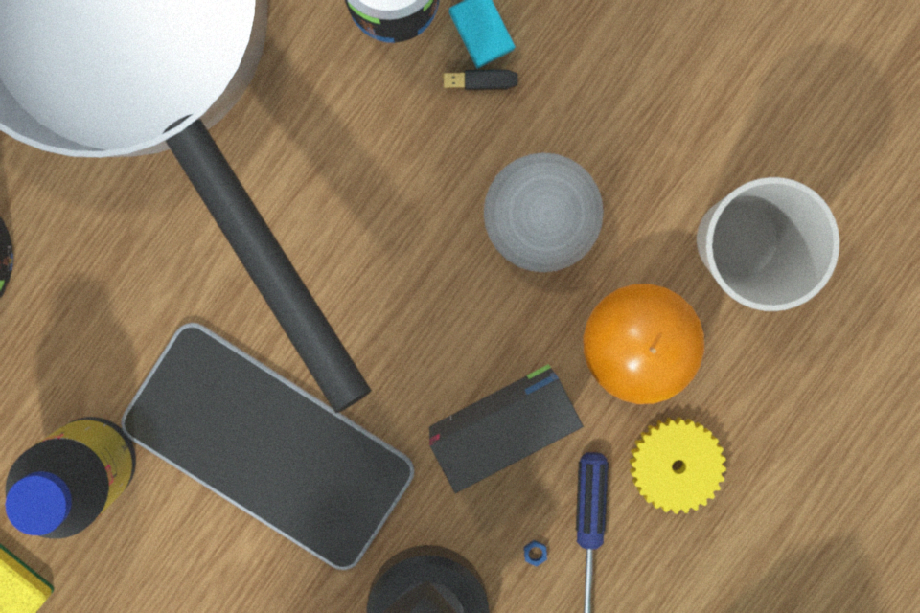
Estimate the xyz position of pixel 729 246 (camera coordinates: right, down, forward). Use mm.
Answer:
(156, -35, 938)

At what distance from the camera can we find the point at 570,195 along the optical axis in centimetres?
87.5

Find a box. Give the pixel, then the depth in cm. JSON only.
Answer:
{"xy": [503, 428], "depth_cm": 87.2}

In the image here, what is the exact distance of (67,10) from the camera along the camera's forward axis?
92.0 cm

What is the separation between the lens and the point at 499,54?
910 mm

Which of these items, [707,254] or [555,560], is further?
[555,560]

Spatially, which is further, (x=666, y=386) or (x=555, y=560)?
(x=555, y=560)

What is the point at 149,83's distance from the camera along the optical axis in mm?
924

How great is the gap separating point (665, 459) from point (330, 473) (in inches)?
7.66

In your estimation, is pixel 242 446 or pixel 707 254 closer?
pixel 707 254

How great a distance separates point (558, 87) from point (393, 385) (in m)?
0.20

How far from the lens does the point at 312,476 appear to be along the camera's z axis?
938mm

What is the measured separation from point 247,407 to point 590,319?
20.4cm

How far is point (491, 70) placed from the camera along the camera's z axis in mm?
921

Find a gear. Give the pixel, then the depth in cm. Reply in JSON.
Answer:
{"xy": [692, 471], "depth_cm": 93.7}

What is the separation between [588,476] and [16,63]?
1.325 ft

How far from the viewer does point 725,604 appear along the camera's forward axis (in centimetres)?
95.7

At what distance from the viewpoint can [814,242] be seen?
0.88 metres

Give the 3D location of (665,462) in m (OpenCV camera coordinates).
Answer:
(0.119, 0.090, 0.937)
